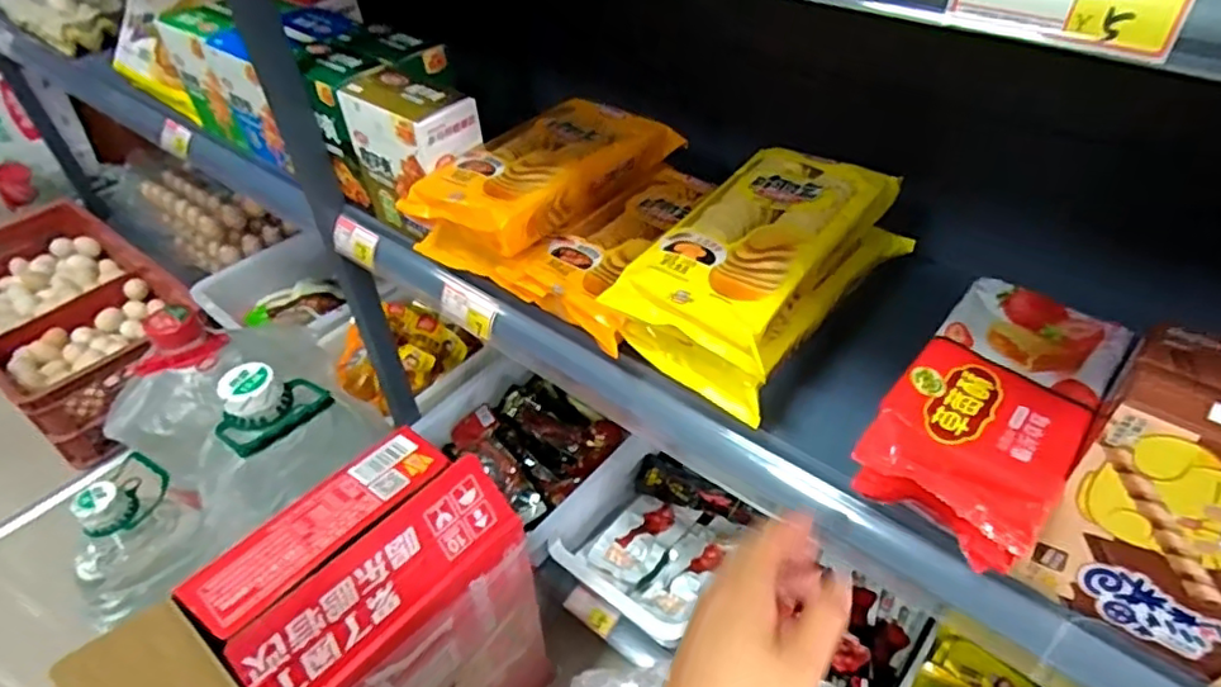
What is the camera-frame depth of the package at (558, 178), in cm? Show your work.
Edge pixels: (397, 207), (685, 139)
Real size across the line of sight ≈ 27.2 cm
Size in the image = √((685 − 397)² + (207 − 139)²) = 296 px
Focal length ≈ 710 px
Depth = focal length × real size / size in the image = 710 × 27.2 / 296 = 65.2 cm
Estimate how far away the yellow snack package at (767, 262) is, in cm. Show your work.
Edge pixels: (597, 299), (899, 180)
Real size across the line of sight ≈ 25.1 cm
Size in the image = √((899 − 597)² + (299 − 180)²) = 325 px
Depth = focal length × real size / size in the image = 710 × 25.1 / 325 = 54.8 cm
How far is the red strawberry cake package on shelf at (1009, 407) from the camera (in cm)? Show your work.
Edge pixels: (1098, 318), (973, 569)
Real size across the line of sight ≈ 17.5 cm
Size in the image = √((1098 − 973)² + (569 − 318)²) = 280 px
Depth = focal length × real size / size in the image = 710 × 17.5 / 280 = 44.4 cm
